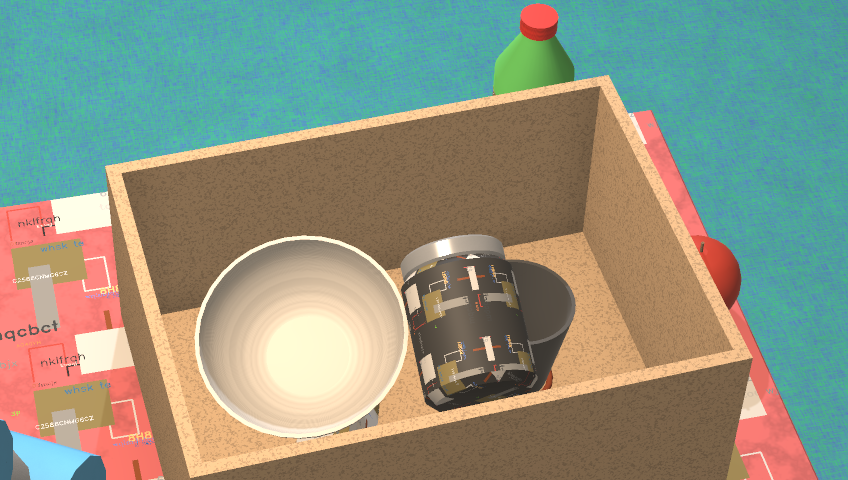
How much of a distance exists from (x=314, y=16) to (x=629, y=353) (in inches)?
57.26

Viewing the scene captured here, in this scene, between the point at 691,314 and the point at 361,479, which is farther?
the point at 691,314

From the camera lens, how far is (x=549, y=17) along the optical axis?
1.74m

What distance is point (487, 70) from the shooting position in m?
3.04

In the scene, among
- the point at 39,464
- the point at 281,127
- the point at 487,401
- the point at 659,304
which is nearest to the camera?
the point at 39,464

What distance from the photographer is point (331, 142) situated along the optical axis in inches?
65.92

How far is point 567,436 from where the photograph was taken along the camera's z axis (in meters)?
1.53

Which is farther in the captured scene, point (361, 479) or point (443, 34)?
point (443, 34)

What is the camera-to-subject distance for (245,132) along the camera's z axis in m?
2.94

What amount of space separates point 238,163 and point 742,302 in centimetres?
123.2

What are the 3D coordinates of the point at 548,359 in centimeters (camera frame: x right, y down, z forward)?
(9.5, 9.1, 167.0)

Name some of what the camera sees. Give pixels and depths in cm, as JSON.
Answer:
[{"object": "jar", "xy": [466, 322], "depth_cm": 152.7}]

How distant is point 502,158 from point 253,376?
28.2 centimetres

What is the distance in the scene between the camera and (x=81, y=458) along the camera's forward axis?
4.816 ft

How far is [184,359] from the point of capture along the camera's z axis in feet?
5.67

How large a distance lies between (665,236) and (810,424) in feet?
3.49

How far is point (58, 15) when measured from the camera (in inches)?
121.72

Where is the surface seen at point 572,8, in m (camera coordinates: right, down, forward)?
(0.213, -0.331, 3.135)
